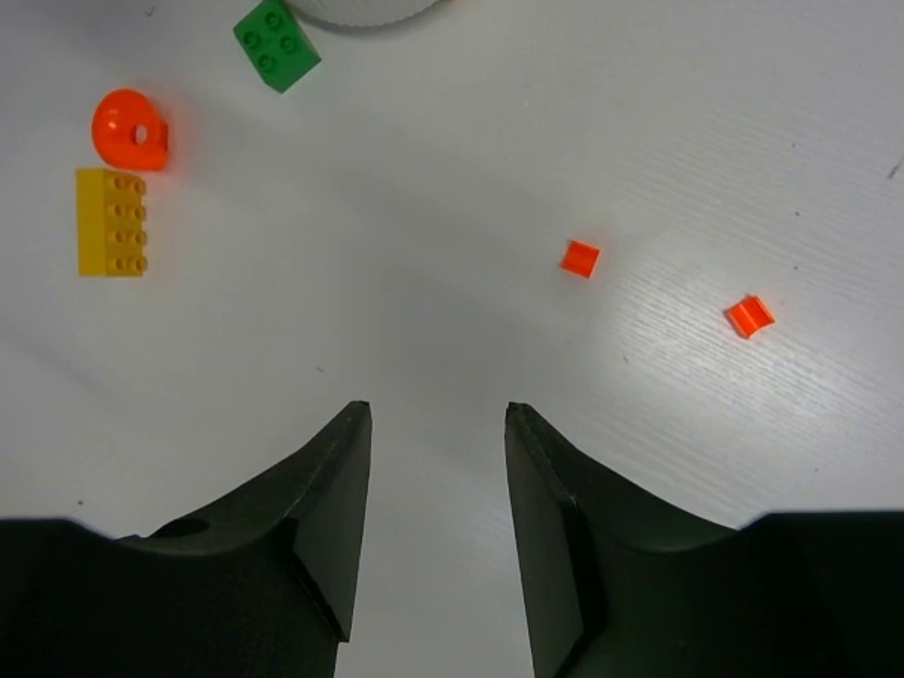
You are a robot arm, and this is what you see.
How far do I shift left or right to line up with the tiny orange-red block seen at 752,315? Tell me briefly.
Best guess: 15.5 centimetres to the right.
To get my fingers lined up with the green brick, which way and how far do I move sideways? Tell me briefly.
Estimate: 9.2 centimetres to the left.
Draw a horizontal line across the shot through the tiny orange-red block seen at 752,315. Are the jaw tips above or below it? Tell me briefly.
In the shot, the jaw tips are below the tiny orange-red block seen at 752,315.
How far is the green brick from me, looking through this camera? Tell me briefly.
Approximately 32.4 centimetres.
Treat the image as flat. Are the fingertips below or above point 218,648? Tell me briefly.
In the image, the fingertips are above point 218,648.
